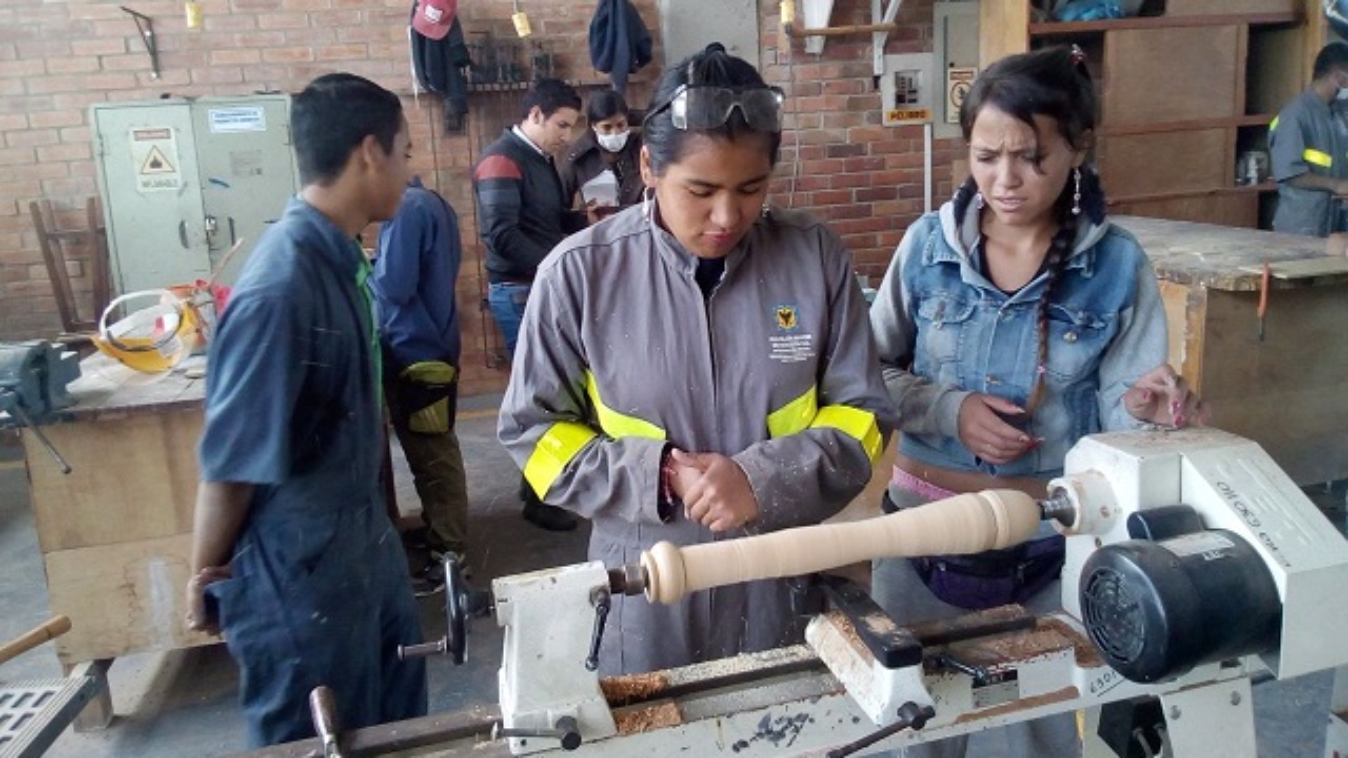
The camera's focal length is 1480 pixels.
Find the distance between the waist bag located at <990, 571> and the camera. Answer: Around 2.97 metres.
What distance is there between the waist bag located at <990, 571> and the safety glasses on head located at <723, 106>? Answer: Around 1.08 metres.
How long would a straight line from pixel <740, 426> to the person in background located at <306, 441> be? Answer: Around 1.03 metres.
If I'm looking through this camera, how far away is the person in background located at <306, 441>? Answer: Around 3.23 metres.
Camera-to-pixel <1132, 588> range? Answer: Around 2.35 metres.
